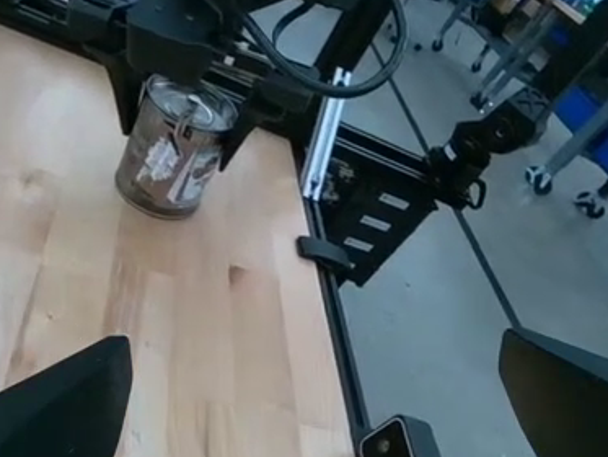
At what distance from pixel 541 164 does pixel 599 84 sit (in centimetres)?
63.9

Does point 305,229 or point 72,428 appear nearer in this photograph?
point 72,428

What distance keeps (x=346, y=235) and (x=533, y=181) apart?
3.366 m

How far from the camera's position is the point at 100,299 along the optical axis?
0.342 m

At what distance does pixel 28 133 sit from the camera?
423 millimetres

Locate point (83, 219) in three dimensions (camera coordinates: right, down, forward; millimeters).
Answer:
(-166, -7, 387)

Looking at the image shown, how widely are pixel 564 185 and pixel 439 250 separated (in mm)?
2123

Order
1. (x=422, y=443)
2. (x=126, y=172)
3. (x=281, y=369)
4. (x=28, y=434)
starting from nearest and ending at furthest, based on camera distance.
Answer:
(x=28, y=434), (x=422, y=443), (x=281, y=369), (x=126, y=172)

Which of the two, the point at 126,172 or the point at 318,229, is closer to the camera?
the point at 126,172

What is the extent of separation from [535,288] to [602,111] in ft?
5.677

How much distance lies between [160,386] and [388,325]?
1.631 m

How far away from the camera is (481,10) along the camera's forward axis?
533.7 centimetres

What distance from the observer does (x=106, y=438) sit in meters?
0.090

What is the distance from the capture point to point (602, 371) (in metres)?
0.085

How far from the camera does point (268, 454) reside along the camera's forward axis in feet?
1.065

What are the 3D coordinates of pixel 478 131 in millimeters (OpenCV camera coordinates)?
(221, -123, 701)

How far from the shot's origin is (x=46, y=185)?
39.2 centimetres

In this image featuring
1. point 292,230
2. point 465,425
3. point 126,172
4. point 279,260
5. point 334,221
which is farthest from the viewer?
point 465,425

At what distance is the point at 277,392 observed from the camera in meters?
0.364

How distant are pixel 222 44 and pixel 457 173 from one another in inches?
19.06

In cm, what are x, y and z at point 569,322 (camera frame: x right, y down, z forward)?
(123.3, 44.1, 253.0)

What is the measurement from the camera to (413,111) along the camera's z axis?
3.617 meters

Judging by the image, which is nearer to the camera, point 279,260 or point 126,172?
point 126,172
